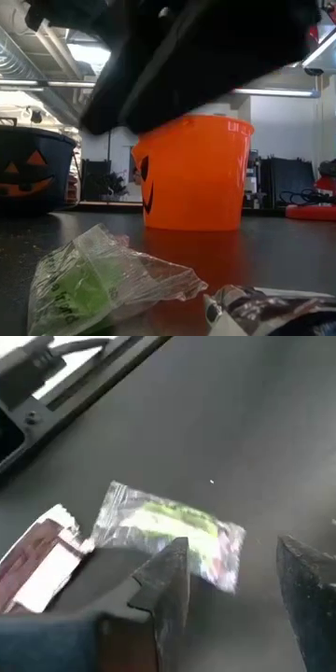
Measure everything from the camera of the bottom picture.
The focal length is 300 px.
Question: Straight-line distance, gripper fingertips to the brown-and-silver bar at pixel x=30, y=568? Reply in plain English.
Answer: Something like 0.097 m.

